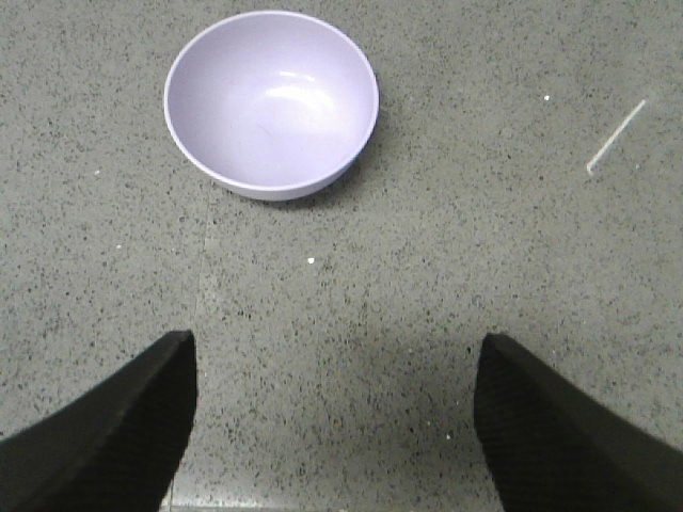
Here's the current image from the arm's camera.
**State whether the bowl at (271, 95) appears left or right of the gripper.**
Looks like left.

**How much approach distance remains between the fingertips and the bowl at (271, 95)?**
11.6 in.

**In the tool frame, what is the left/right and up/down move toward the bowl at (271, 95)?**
Move 1.8 in to the left and 1.2 in up.

